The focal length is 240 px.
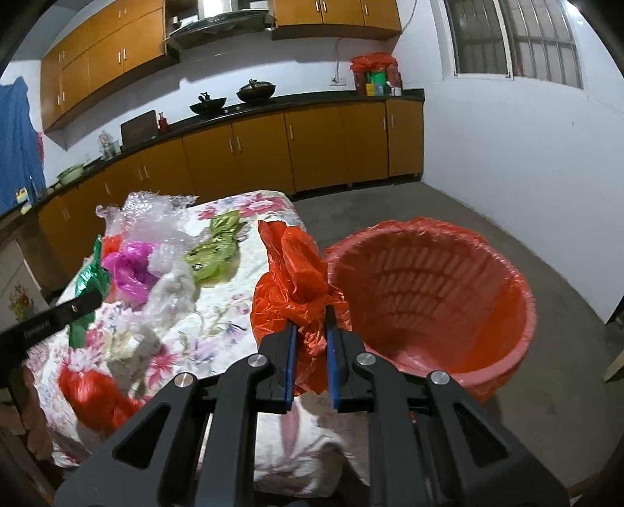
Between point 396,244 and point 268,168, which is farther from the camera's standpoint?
point 268,168

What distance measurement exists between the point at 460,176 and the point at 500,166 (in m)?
0.40

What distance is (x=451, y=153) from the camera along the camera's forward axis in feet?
4.86

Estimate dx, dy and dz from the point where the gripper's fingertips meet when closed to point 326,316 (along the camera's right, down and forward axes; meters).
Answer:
(0.005, -0.009, -0.026)

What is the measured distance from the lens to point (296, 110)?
147.2 cm

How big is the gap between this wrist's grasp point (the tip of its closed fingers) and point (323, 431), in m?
0.10

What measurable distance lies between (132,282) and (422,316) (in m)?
0.49

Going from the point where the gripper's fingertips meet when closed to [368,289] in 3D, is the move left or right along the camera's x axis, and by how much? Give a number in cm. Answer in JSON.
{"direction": "right", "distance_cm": 8.8}

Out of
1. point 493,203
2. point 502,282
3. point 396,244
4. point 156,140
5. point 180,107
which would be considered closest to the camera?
point 502,282

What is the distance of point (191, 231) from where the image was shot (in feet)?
1.49

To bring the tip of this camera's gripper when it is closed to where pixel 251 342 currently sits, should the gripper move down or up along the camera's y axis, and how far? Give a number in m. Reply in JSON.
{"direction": "down", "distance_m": 0.048}

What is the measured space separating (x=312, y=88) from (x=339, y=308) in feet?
7.62

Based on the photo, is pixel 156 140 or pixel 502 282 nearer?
pixel 502 282

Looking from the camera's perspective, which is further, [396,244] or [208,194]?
[208,194]

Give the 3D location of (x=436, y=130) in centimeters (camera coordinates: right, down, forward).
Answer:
(99.8, -97.6, 154.8)

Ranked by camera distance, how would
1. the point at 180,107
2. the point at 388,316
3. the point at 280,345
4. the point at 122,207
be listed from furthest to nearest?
the point at 180,107 → the point at 122,207 → the point at 388,316 → the point at 280,345

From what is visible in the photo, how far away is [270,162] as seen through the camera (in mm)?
1635

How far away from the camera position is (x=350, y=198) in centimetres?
177.5

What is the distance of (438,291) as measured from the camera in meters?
0.39

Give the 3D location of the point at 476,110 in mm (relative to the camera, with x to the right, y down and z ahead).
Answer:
(1077, -934, 1087)

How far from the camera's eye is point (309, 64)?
170.8cm

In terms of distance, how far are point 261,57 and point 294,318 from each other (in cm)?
236.1

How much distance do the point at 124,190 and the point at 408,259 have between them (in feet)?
6.60

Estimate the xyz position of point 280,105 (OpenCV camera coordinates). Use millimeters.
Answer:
(-214, -1027, 1438)

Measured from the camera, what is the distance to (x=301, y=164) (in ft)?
5.56

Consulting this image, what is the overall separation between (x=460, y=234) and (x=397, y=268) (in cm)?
12.4

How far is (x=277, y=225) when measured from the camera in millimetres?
136
